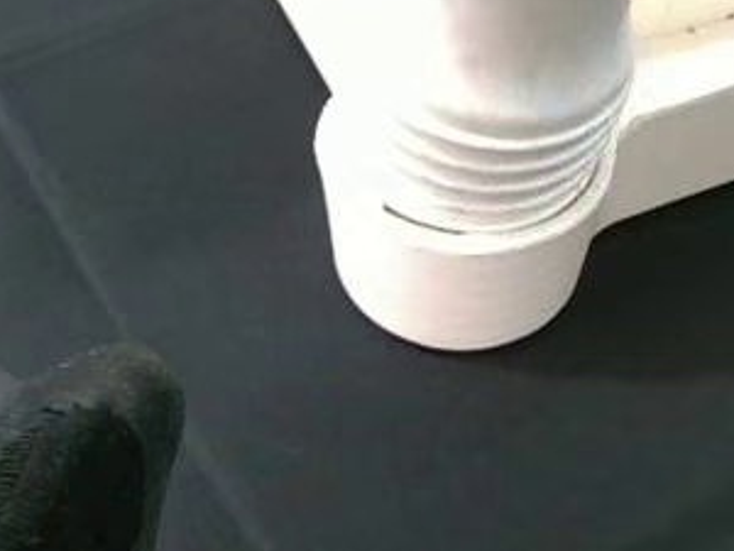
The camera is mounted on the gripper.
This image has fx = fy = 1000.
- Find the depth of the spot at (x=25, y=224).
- 0.225 meters
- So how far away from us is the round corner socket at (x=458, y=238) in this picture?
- 0.169 meters
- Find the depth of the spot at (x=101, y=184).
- 0.231 meters
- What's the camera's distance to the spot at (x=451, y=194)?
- 0.161 meters
